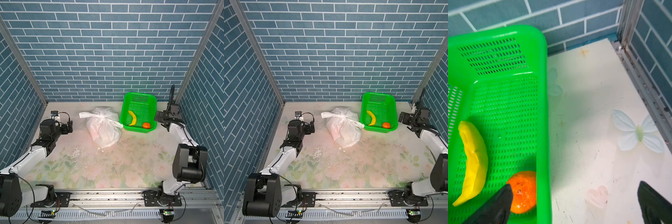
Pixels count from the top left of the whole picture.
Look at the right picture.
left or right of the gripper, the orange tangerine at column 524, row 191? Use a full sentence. Measured against the claw, the orange tangerine at column 524, row 191 lies left.
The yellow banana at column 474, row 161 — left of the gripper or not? Yes
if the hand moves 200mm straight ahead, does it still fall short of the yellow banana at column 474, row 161 No
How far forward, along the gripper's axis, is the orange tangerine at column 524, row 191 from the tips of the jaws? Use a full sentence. Along the tool axis, the orange tangerine at column 524, row 191 sits beyond the tool tip by 6.2cm.
